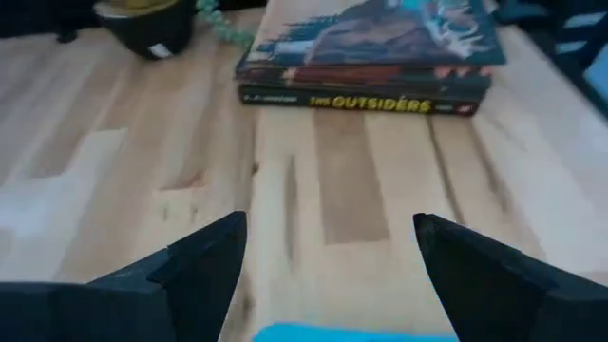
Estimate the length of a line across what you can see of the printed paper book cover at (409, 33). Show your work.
Physical size ≈ 21.9 cm
Edge pixels: (258, 33), (495, 33)
Size in pixels = 495 − 258 = 237 px
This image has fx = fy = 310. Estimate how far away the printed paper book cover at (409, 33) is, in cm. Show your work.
Distance from the camera = focal length × physical size / size in pixels = 310 × 21.9 / 237 = 28.6 cm
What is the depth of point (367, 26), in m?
0.29
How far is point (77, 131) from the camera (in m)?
0.31
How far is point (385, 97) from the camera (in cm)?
27.7
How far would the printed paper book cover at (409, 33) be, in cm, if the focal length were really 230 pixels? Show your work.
Distance from the camera = focal length × physical size / size in pixels = 230 × 21.9 / 237 = 21.3 cm
